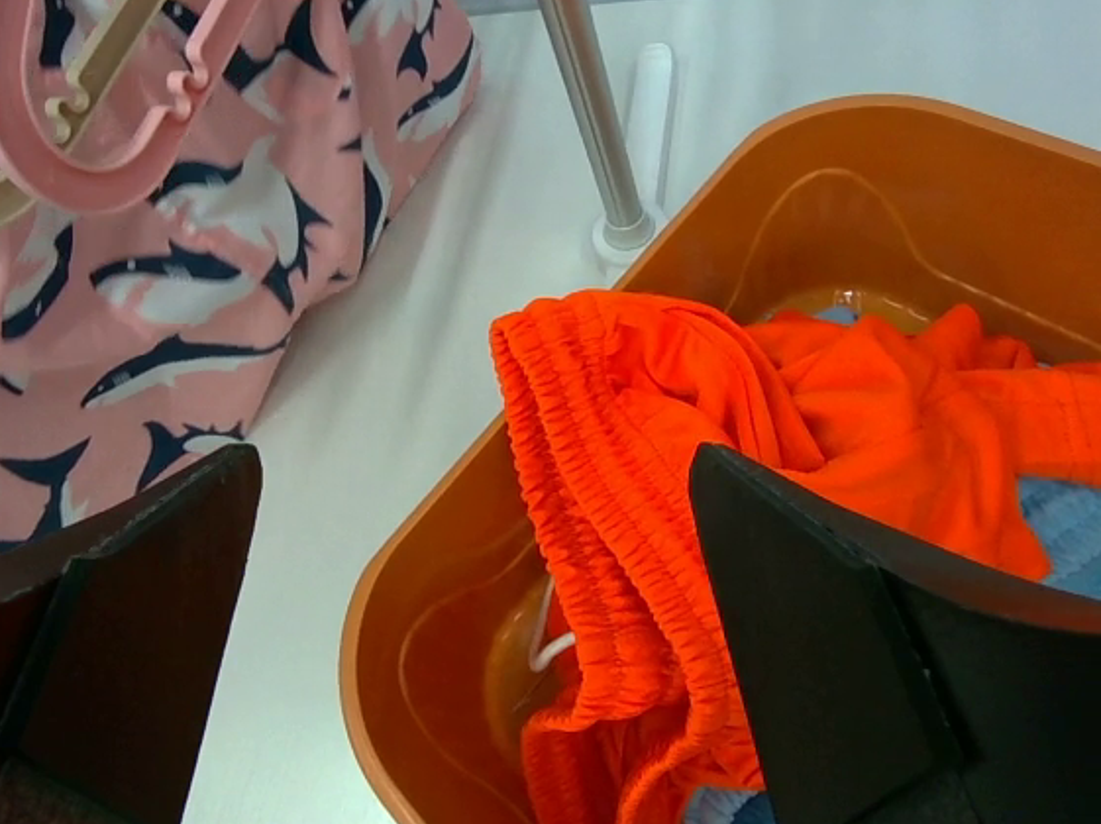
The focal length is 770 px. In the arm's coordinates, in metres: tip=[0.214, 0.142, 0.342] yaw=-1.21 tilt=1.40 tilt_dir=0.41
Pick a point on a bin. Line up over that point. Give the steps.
Bin: pixel (866, 208)
Where the gripper would land: (615, 625)
Error right in the image ≈ 0.145 m
Error up in the image ≈ 0.216 m
Image right, in the arm's axes = (cos(yaw), sin(yaw)) = (cos(-1.21), sin(-1.21)) = (0.353, -0.936)
Image up, in the arm's axes = (-sin(yaw), cos(yaw)) = (0.936, 0.353)
Move = error right × image right + error up × image up = 0.145 × (0.353, -0.936) + 0.216 × (0.936, 0.353) = (0.253, -0.059) m
Goal = tip + move = (0.214, 0.142) + (0.253, -0.059) = (0.467, 0.083) m
Distance to move = √(0.253² + (-0.059)²) = 0.260 m
Lined up before the move (within 0.02 m)? 0.260 ≥ 0.02, so no
